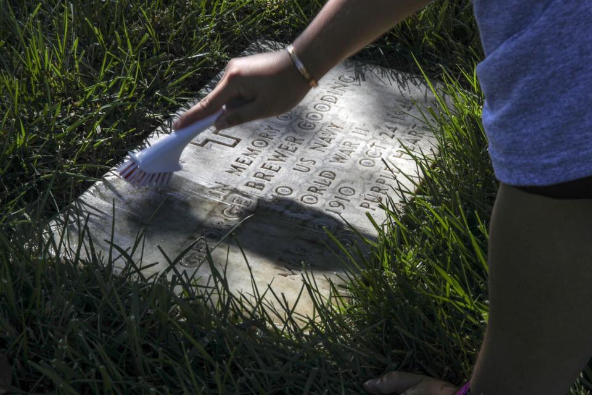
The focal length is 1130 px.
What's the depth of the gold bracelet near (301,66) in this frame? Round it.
Estimated at 1.3 m.

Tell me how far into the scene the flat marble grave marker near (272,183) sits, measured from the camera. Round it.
Approximately 1.5 m.

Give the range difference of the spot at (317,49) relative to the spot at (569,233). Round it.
Around 0.3 m deeper.

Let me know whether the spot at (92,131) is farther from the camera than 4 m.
nope

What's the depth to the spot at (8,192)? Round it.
It's roughly 1.4 m from the lens.

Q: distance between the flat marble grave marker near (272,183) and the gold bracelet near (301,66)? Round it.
They're about 0.2 m apart.

